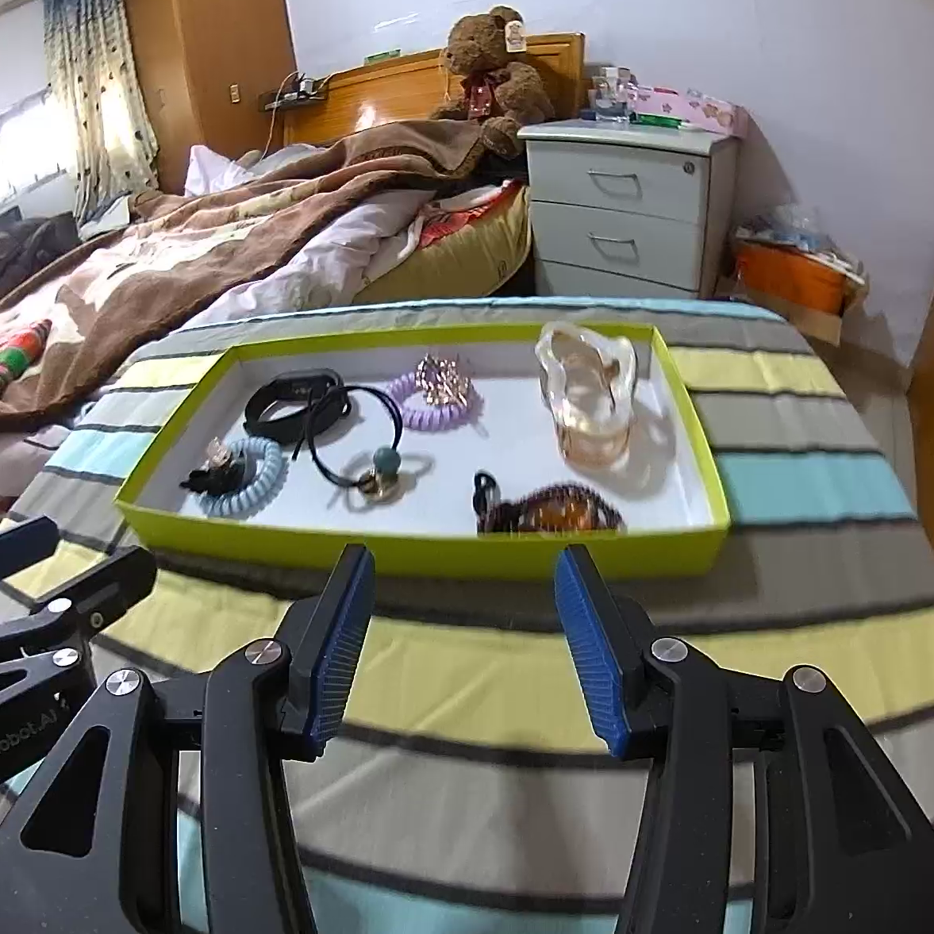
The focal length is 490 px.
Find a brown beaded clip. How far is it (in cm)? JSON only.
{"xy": [564, 505], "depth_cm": 19.6}
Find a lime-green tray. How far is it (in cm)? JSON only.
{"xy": [687, 548], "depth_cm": 16.2}
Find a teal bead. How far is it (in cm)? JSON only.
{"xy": [387, 459], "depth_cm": 22.4}
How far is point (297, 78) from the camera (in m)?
1.575
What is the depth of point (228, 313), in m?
0.571
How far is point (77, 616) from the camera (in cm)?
9.3
